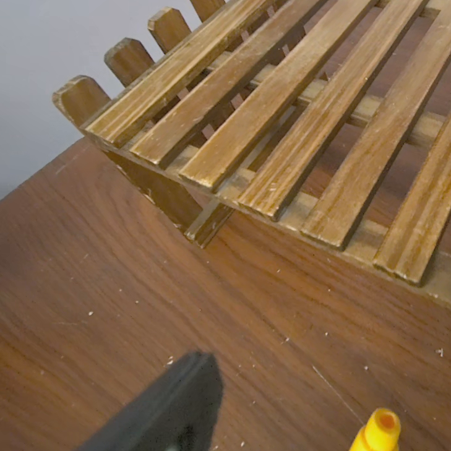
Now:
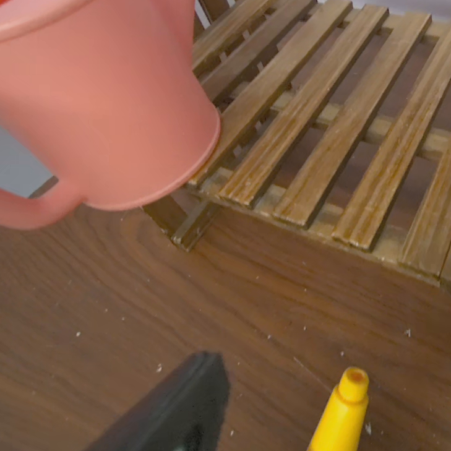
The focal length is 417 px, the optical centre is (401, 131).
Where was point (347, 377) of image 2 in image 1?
[377, 421]
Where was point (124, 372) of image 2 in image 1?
[134, 361]
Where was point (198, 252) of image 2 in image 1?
[217, 239]
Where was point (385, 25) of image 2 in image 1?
[430, 5]
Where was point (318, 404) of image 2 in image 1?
[337, 425]
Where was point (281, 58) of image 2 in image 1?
[310, 40]
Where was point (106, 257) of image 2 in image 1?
[123, 233]
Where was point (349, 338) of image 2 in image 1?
[374, 351]
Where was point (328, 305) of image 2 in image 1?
[352, 310]
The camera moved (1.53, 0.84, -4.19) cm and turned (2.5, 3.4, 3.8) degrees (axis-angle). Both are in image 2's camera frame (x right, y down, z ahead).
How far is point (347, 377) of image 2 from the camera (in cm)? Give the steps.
Match in image 1: (377, 421)
Lens distortion: small, but non-square pixels can throw off triangulation
Depth ≈ 22.9 cm
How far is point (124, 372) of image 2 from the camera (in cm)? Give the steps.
Match in image 1: (134, 361)
Lens distortion: small, but non-square pixels can throw off triangulation
Depth ≈ 35.0 cm
